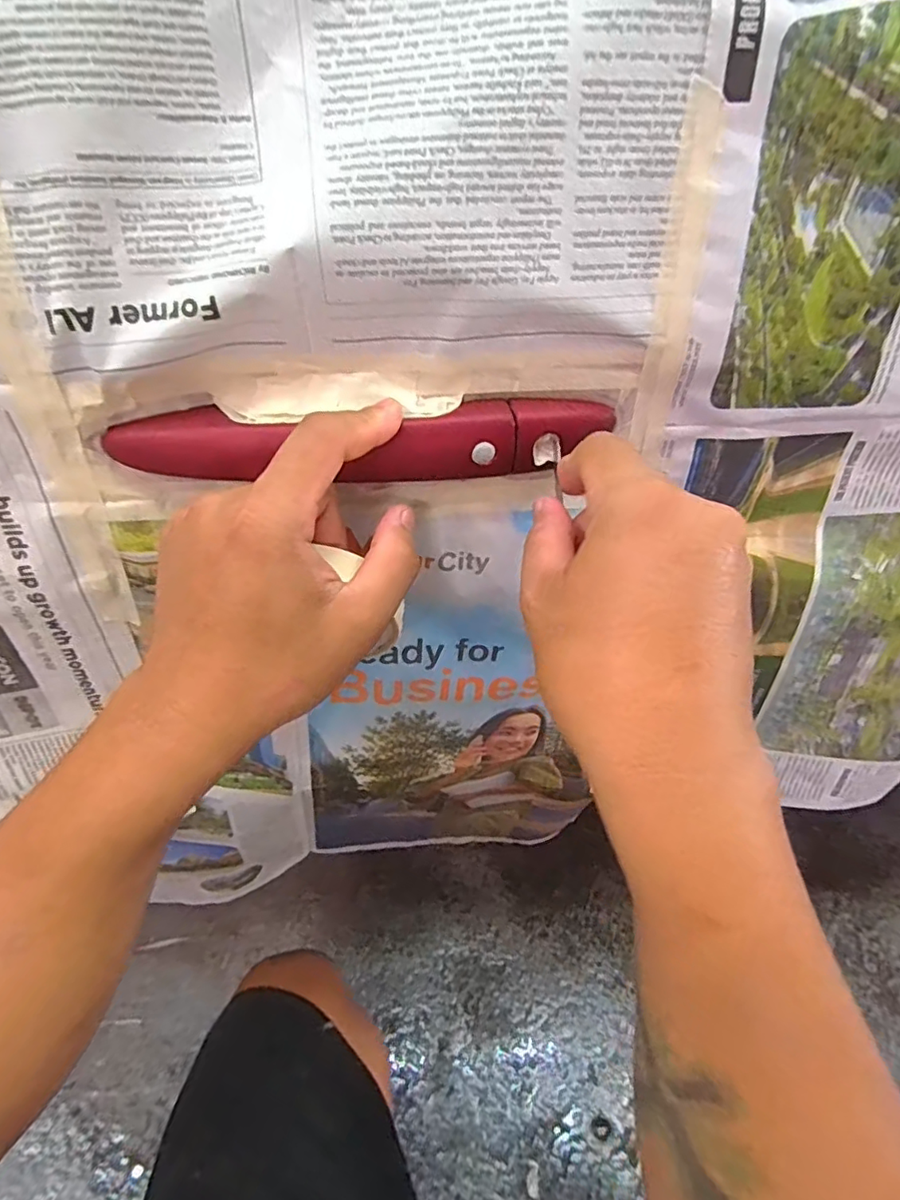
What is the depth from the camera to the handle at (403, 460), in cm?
27.0
